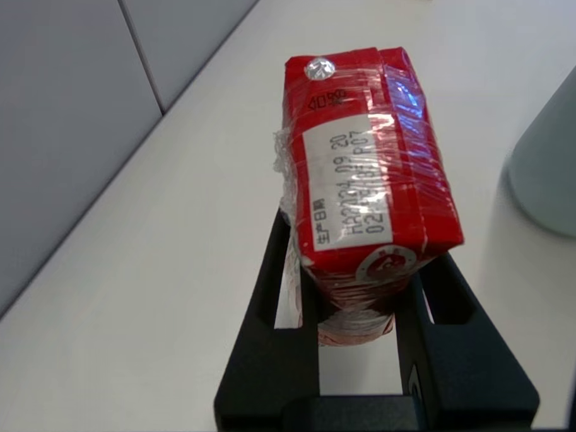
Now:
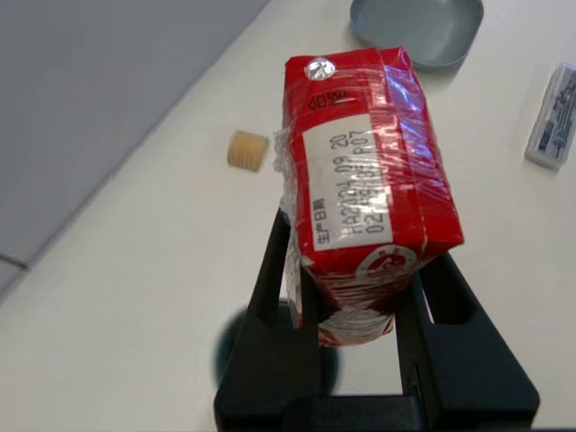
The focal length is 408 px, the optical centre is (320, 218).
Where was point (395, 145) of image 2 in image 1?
moved
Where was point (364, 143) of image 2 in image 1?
moved
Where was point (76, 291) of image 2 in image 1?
[237, 134]
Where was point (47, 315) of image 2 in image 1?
[204, 165]
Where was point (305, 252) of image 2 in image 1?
on the gripper
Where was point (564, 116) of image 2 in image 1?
out of view
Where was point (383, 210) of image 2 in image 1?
moved
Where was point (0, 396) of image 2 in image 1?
[161, 272]
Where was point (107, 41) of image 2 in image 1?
out of view
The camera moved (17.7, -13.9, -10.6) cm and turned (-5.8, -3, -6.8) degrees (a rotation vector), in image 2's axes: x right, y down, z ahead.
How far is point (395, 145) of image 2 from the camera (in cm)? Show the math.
Match in image 1: it moved, so can't triangulate
Depth by eye ≈ 7.6 cm
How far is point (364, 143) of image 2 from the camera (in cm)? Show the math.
Match in image 1: it moved, so can't triangulate
Depth by eye ≈ 7.7 cm
